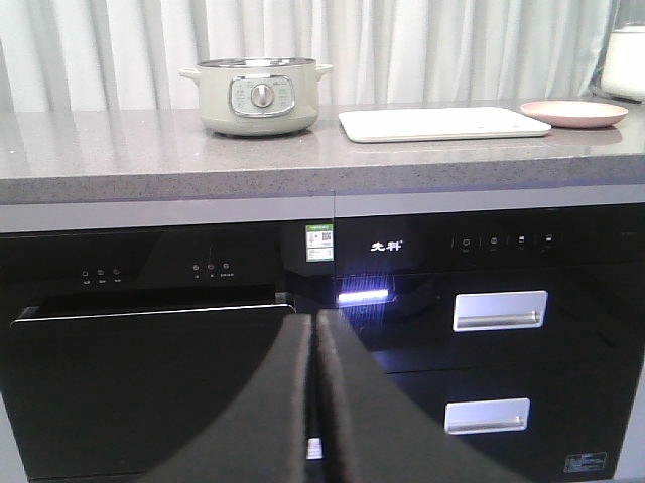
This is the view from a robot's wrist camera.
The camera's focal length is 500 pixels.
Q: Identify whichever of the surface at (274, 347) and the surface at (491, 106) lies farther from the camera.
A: The surface at (491, 106).
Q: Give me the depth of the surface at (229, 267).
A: 32.7 in.
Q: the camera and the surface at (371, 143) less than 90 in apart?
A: Yes.
